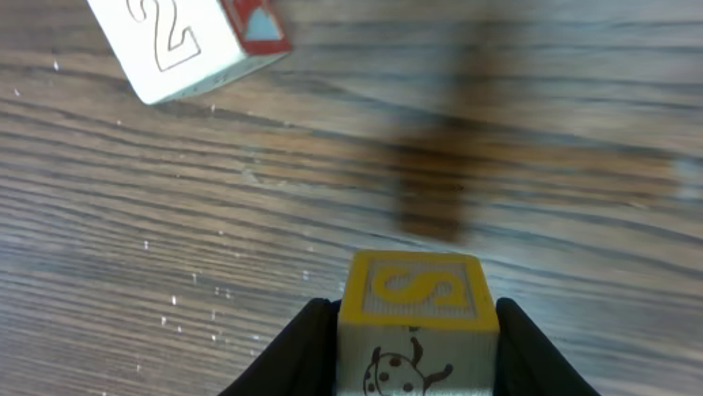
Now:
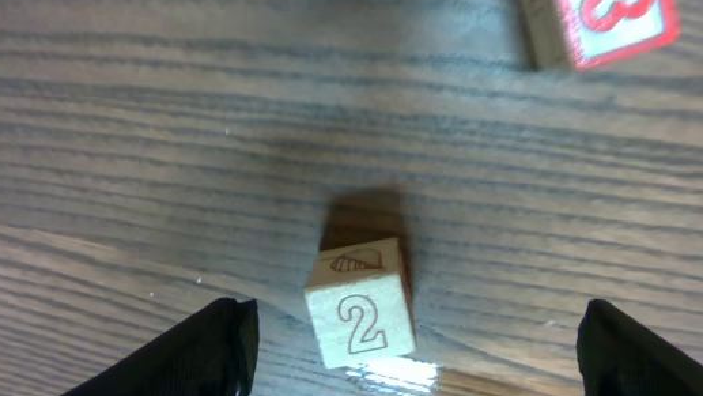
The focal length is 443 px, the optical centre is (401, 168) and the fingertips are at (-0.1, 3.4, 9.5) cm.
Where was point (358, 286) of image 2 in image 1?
out of view
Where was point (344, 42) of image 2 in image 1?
out of view
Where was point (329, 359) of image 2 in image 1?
[140, 87]
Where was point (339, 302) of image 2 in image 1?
out of view
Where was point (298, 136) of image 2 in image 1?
out of view
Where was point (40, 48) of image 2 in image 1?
out of view
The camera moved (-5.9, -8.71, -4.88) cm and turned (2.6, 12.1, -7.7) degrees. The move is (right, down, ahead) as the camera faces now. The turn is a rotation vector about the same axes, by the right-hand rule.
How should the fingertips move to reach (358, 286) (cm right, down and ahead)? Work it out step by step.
Same point in image 1: out of view, so can't triangulate
Depth by eye ≈ 13.6 cm
Right of the camera = (x - centre x) * depth / focal length = (358 - 401) * 13.6 / 443 = -1.3 cm
Down from the camera = (y - centre y) * depth / focal length = (286 - 168) * 13.6 / 443 = 3.6 cm
Offset = (right, down, depth) - fingertips = (-1.3, 3.6, 13.6) - (-0.1, 3.4, 9.5) = (-1.2, 0.2, 4.1) cm
If I closed now, would that point be between the fingertips? no
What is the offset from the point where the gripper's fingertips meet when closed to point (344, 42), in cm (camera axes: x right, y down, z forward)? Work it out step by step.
Same point in image 1: out of view, so can't triangulate
Depth by eye ≈ 14.9 cm
Right of the camera = (x - centre x) * depth / focal length = (344 - 401) * 14.9 / 443 = -1.9 cm
Down from the camera = (y - centre y) * depth / focal length = (42 - 168) * 14.9 / 443 = -4.2 cm
Offset = (right, down, depth) - fingertips = (-1.9, -4.2, 14.9) - (-0.1, 3.4, 9.5) = (-1.8, -7.6, 5.4) cm
If I closed now, would that point be between the fingertips? no
